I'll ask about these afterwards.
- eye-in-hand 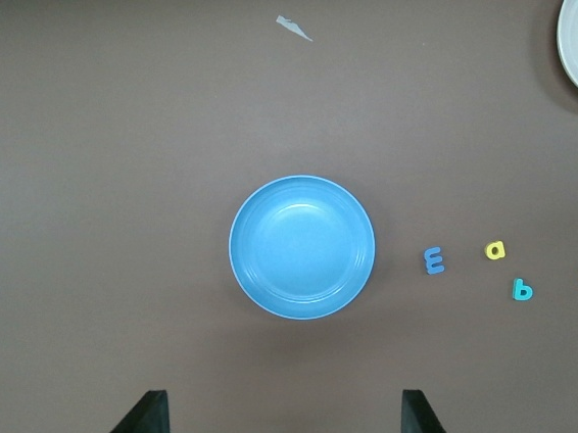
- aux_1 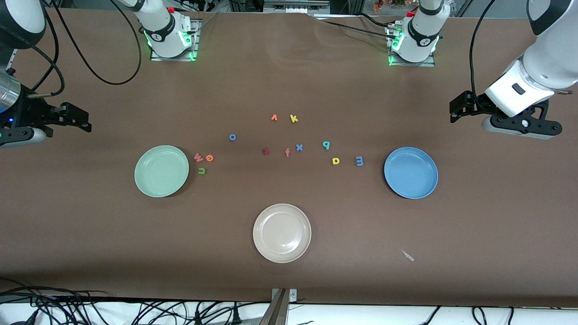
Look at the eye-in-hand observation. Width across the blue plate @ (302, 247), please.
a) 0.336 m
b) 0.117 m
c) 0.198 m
c) 0.198 m
